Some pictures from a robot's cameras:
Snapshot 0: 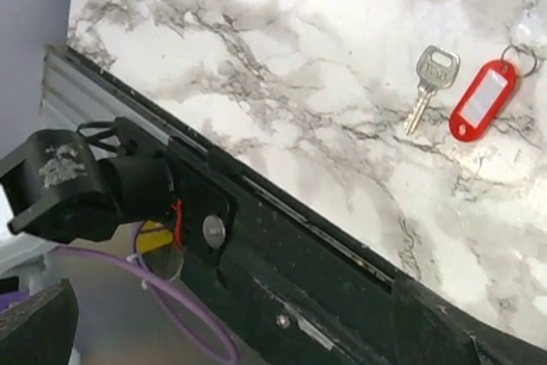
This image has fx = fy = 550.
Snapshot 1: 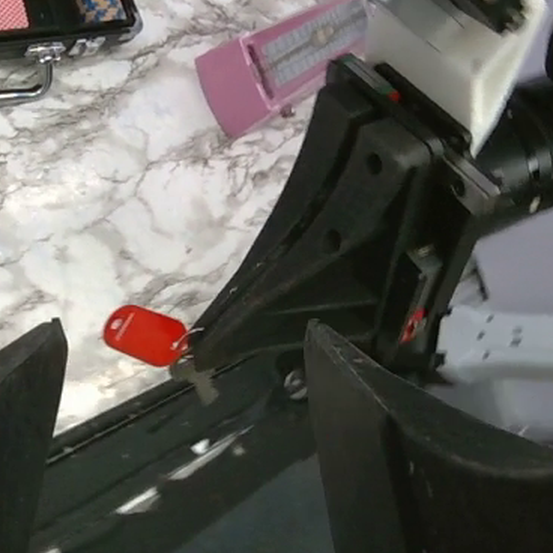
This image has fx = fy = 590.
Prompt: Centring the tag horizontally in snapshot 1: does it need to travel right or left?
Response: right

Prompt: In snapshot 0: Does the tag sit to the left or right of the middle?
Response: right

